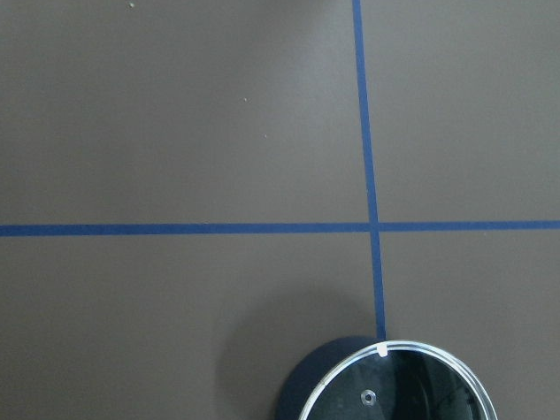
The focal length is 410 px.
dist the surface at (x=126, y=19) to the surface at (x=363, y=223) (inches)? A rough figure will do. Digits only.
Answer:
13
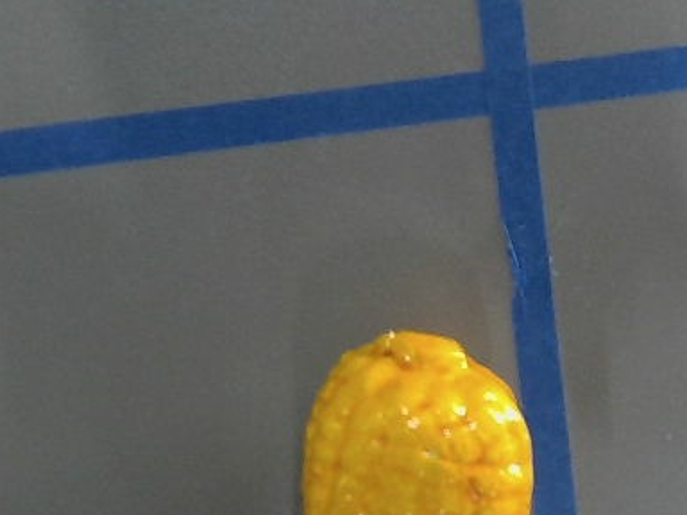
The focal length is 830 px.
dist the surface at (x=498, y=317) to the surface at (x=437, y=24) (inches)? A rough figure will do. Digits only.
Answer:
3
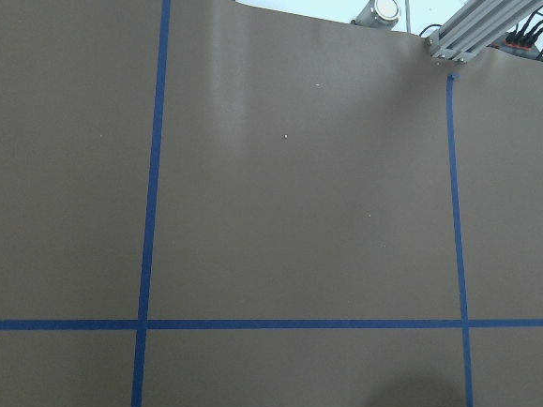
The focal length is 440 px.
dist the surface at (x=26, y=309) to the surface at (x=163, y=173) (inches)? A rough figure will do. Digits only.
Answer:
8
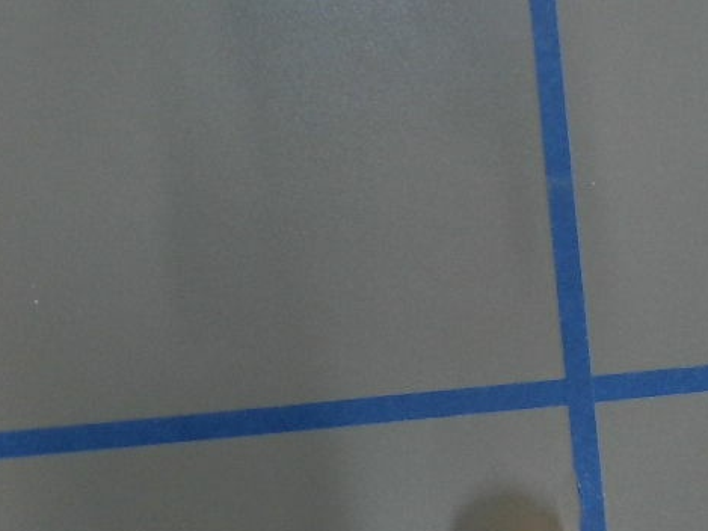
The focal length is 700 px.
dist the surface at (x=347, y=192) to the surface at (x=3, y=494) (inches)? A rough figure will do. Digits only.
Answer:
7
